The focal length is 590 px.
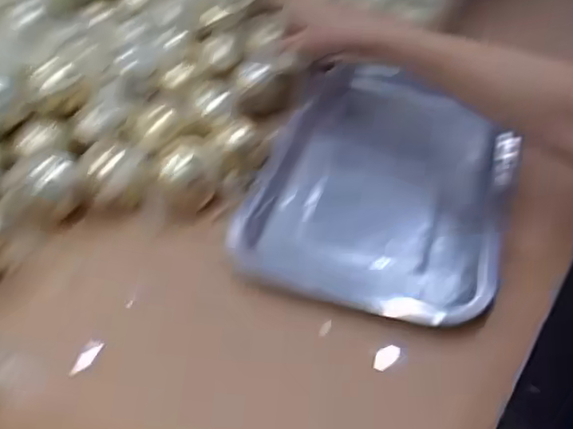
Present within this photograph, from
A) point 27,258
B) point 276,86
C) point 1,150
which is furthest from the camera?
point 276,86

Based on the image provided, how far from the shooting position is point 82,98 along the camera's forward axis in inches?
22.03

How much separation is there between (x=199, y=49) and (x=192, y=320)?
32.5 cm

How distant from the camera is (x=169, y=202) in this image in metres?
0.52

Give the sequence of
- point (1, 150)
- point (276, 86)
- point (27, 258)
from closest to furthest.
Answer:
1. point (27, 258)
2. point (1, 150)
3. point (276, 86)

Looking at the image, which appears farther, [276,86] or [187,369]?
[276,86]

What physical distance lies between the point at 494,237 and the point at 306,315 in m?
0.17

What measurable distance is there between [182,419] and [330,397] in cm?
12.5

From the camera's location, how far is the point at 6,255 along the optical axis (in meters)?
0.46

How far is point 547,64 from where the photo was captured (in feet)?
1.53

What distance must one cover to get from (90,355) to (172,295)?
3.05 inches

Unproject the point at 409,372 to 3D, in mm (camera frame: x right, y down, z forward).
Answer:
(105, 135, 504)

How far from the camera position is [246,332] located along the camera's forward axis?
1.612ft

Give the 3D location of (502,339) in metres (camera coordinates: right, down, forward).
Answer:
(0.182, 0.105, 0.500)

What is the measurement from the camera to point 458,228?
0.51 m

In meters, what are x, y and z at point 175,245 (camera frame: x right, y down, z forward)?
(-0.095, 0.026, 0.507)

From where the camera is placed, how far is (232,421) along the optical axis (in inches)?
19.53

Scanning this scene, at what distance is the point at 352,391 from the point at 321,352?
44 mm

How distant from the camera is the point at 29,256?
1.553 feet

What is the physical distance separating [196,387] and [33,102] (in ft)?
0.97

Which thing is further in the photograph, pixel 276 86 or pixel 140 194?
pixel 276 86

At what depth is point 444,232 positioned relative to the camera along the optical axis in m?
0.51
